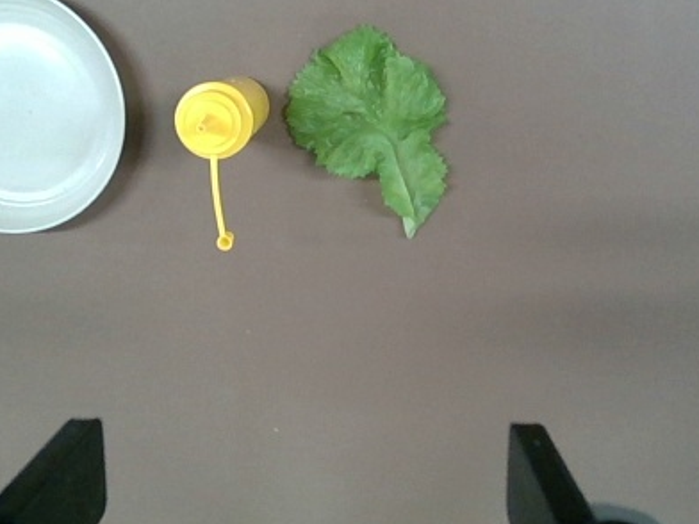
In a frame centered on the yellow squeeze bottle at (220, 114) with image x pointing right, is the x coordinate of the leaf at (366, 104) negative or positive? positive
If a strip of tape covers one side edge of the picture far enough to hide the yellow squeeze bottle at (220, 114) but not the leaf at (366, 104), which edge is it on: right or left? left
